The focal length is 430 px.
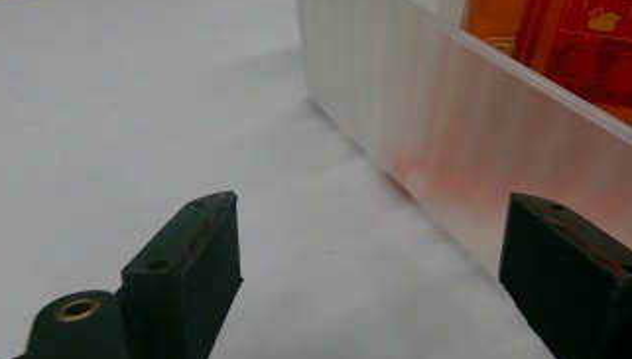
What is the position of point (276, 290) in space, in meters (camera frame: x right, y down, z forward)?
(-0.016, 0.046, 0.176)

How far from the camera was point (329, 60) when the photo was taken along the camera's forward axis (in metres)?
0.221

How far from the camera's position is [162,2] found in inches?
14.19

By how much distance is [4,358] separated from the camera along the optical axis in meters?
0.157

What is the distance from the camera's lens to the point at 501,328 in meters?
0.164

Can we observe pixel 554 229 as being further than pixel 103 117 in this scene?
No

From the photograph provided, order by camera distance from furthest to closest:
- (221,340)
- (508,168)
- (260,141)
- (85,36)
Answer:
(85,36) → (260,141) → (221,340) → (508,168)

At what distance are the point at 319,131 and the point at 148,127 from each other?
9.8cm

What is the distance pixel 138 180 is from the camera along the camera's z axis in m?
0.220

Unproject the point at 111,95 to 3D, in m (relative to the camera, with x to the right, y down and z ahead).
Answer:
(-0.126, -0.052, 0.271)

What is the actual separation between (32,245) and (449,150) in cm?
18.4

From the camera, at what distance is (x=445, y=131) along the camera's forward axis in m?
0.163

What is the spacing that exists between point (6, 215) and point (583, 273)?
23.2 cm

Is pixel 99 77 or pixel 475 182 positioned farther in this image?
pixel 99 77

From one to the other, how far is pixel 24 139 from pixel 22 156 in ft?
0.050

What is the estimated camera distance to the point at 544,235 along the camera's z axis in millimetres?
86

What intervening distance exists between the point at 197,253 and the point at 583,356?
7.3cm

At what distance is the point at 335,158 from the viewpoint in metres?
0.231

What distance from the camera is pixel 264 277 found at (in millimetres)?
181

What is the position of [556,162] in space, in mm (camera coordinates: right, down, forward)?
(71, -5, 123)

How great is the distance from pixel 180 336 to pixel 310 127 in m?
0.189

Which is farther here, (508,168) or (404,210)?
(404,210)

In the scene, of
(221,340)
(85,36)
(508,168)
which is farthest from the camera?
(85,36)
